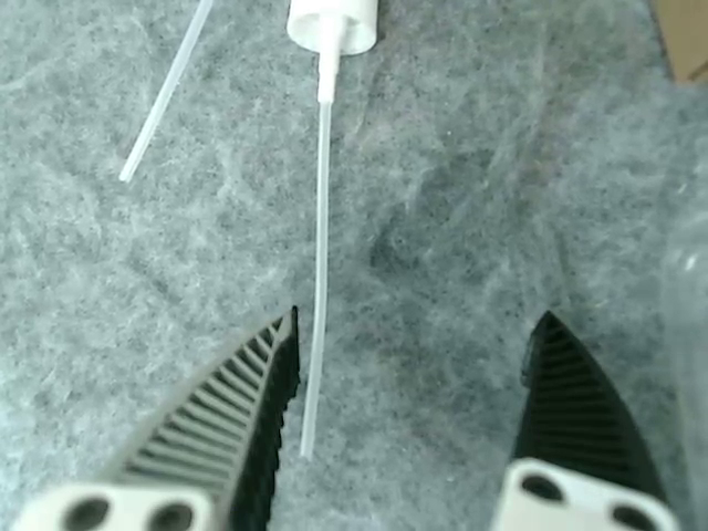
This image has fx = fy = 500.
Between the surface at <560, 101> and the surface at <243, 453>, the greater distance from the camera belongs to the surface at <560, 101>.
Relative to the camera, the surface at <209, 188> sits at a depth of 137 millimeters.
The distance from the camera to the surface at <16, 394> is 147 millimeters.
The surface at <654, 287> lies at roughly 121 millimeters from the camera.
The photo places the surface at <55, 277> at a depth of 145 millimeters.
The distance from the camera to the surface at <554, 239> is 124 millimeters.
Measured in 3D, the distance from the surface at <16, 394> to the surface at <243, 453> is 104 millimeters.
